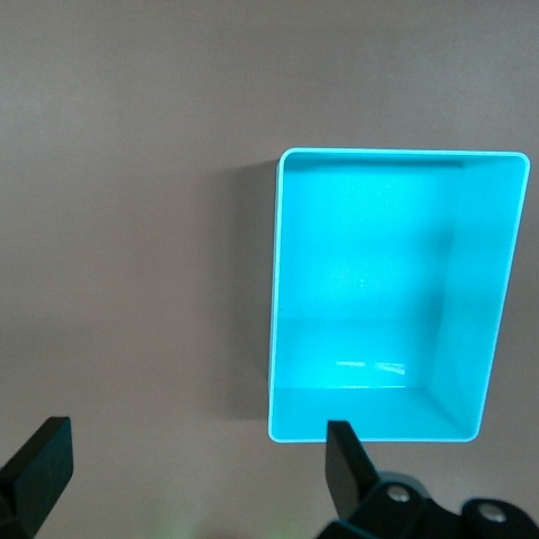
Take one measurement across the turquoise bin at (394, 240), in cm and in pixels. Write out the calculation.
Real span ≈ 25.0 cm
Edges: (273, 292), (503, 301)
Span in pixels = √((503 − 273)² + (301 − 292)²) = 230 px
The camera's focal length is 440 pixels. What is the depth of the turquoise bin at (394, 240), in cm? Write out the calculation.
Depth = focal length × real span ÷ span in pixels = 440 × 25.0 ÷ 230 = 47.8 cm
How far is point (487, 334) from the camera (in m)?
0.468
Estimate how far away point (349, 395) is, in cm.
57.3
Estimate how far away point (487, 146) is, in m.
0.499
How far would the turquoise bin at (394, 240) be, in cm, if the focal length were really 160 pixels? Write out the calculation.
Depth = focal length × real span ÷ span in pixels = 160 × 25.0 ÷ 230 = 17.4 cm
